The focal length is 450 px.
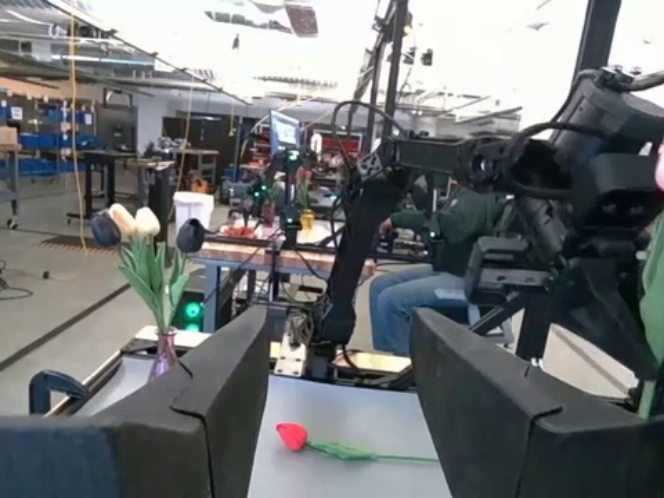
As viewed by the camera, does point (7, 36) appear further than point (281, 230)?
Yes

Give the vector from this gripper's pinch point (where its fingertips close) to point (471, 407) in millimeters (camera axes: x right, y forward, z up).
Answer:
(20, -33, -7)

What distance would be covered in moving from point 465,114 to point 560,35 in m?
1.210

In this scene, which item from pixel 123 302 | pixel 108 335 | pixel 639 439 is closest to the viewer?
pixel 639 439

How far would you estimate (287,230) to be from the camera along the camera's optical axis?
6.431 ft

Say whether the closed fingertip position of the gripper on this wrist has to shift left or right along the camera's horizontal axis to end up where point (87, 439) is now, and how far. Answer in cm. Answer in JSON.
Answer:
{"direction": "left", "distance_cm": 2.2}

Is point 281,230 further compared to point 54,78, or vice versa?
point 54,78

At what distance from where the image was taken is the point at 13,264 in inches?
151.49

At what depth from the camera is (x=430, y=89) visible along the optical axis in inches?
199.53

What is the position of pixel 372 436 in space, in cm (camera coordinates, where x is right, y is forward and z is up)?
(6.1, 68.5, -28.6)

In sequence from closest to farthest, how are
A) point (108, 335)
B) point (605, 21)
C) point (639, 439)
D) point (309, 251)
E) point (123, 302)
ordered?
point (639, 439), point (605, 21), point (309, 251), point (108, 335), point (123, 302)

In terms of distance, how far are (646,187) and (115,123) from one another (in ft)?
18.412

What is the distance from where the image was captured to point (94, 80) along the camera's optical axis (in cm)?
493.9

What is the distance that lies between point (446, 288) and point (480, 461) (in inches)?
82.00

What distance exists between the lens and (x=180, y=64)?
4.939 m

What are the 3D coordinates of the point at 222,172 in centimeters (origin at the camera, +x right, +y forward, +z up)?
(-132.7, 532.5, 92.1)

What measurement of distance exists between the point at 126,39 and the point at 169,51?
0.461 metres

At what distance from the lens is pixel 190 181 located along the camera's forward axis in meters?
5.297

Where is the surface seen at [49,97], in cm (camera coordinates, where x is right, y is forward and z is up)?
(-325.7, 493.7, 174.4)

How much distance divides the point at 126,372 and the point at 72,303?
291.7 cm

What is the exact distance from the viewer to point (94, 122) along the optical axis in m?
4.976

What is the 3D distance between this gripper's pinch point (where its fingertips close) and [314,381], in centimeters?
74.2

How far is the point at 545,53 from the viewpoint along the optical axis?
4978 mm

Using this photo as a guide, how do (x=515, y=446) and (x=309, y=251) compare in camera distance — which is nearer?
(x=515, y=446)

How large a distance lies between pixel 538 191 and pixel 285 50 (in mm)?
5173

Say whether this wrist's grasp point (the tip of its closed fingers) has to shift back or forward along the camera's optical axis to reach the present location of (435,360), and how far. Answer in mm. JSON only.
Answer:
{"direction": "back", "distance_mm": 20}

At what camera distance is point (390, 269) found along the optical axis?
212.5cm
